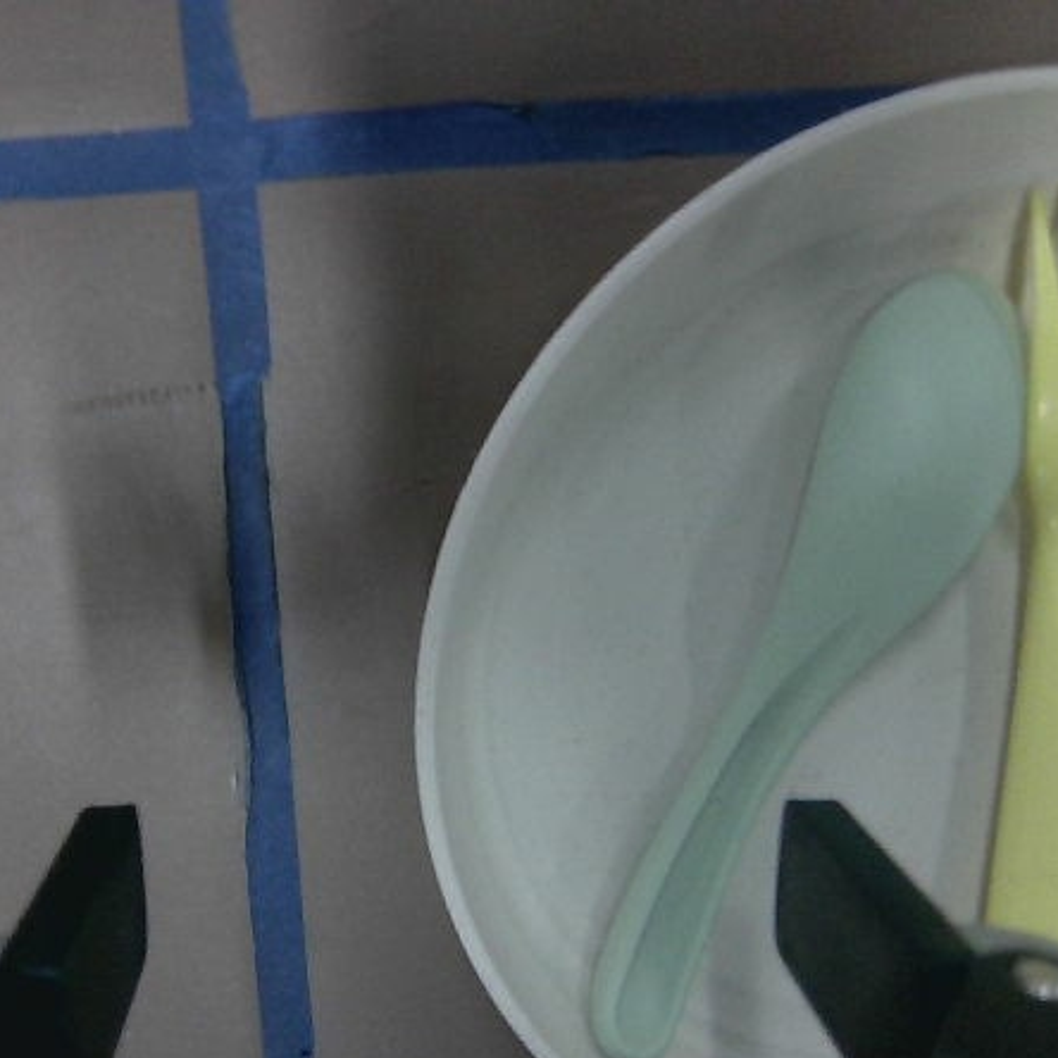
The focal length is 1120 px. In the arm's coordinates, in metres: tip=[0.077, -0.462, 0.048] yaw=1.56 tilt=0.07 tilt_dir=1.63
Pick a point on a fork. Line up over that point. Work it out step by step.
Fork: pixel (1044, 856)
Going straight down, the gripper lands at: (444, 782)
Offset right in the picture: about 0.114 m
Offset up in the picture: about -0.027 m
Picture right, in the arm's axes = (cos(yaw), sin(yaw)) = (cos(1.56), sin(1.56)) = (0.011, 1.000)
Picture up, in the arm's axes = (-sin(yaw), cos(yaw)) = (-1.000, 0.011)
Move = offset right * picture right + offset up * picture up = 0.114 * (0.011, 1.000) + (-0.027) * (-1.000, 0.011) = (0.028, 0.114) m
Target = tip + move = (0.077, -0.462) + (0.028, 0.114) = (0.105, -0.348) m
Length of the move = sqrt(0.028^2 + 0.114^2) = 0.117 m
Lined up to begin with (within 0.02 m)? 0.117 >= 0.02, so no
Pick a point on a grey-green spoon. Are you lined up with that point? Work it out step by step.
Grey-green spoon: pixel (918, 451)
Going straight down, the gripper lands at: (444, 782)
Offset right in the picture: about 0.082 m
Offset up in the picture: about 0.050 m
Picture right, in the arm's axes = (cos(yaw), sin(yaw)) = (cos(1.56), sin(1.56)) = (0.011, 1.000)
Picture up, in the arm's axes = (-sin(yaw), cos(yaw)) = (-1.000, 0.011)
Move = offset right * picture right + offset up * picture up = 0.082 * (0.011, 1.000) + 0.050 * (-1.000, 0.011) = (-0.049, 0.083) m
Target = tip + move = (0.077, -0.462) + (-0.049, 0.083) = (0.028, -0.379) m
Length of the move = sqrt((-0.049)^2 + 0.083^2) = 0.096 m
Lined up (within 0.02 m)? 0.096 >= 0.02, so no
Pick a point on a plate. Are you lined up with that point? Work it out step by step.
Plate: pixel (615, 542)
Going straight down, the gripper lands at: (444, 782)
Offset right in the picture: about 0.036 m
Offset up in the picture: about 0.032 m
Picture right, in the arm's axes = (cos(yaw), sin(yaw)) = (cos(1.56), sin(1.56)) = (0.011, 1.000)
Picture up, in the arm's axes = (-sin(yaw), cos(yaw)) = (-1.000, 0.011)
Move = offset right * picture right + offset up * picture up = 0.036 * (0.011, 1.000) + 0.032 * (-1.000, 0.011) = (-0.032, 0.036) m
Target = tip + move = (0.077, -0.462) + (-0.032, 0.036) = (0.045, -0.426) m
Length of the move = sqrt((-0.032)^2 + 0.036^2) = 0.048 m
Lined up (within 0.02 m)? 0.048 >= 0.02, so no
